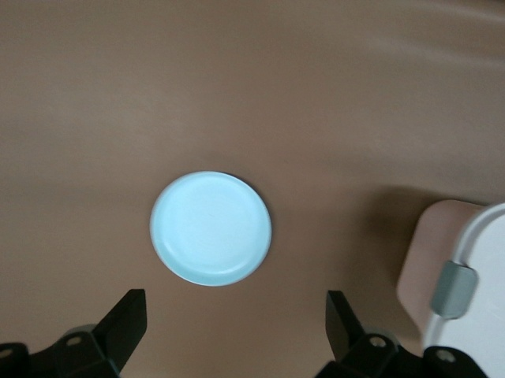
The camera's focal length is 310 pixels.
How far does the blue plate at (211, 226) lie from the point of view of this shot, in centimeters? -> 49.3 centimeters
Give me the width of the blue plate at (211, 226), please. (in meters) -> 0.188 meters
